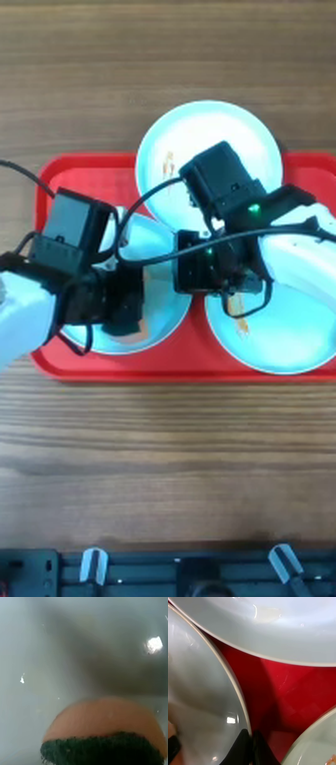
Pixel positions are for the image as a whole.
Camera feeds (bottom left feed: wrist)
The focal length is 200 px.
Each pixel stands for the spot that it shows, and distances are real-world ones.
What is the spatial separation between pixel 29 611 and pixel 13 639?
13 mm

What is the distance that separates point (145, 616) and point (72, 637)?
0.038 meters

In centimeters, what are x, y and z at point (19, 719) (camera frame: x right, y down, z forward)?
(-2.7, 1.7, 8.9)

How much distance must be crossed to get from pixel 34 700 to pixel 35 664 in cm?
1.5

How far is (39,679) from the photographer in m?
0.090

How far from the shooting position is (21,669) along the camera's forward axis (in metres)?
0.088

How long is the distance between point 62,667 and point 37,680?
0.040 feet

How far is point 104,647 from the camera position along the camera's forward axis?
0.095 m

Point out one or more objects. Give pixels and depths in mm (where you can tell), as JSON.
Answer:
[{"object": "orange sponge", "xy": [102, 734]}, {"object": "scrubbed plate", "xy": [30, 651], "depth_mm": 88}]

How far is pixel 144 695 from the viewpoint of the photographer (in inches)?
4.09

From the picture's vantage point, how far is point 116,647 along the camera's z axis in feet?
0.315

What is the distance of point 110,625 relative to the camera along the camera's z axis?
0.308 ft

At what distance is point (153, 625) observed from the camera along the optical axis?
100 mm

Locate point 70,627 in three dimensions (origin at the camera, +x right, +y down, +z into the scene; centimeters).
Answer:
(-0.6, -2.3, 9.0)

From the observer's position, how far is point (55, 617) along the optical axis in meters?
0.088
